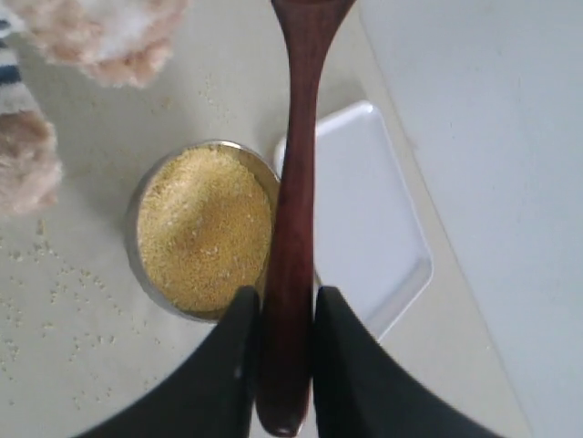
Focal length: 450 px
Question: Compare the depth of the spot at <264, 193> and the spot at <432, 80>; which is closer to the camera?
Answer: spot at <264, 193>

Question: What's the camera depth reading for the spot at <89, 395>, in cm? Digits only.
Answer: 32

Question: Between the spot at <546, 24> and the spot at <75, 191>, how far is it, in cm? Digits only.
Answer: 46

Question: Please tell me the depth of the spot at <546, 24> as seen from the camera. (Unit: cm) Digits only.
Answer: 45

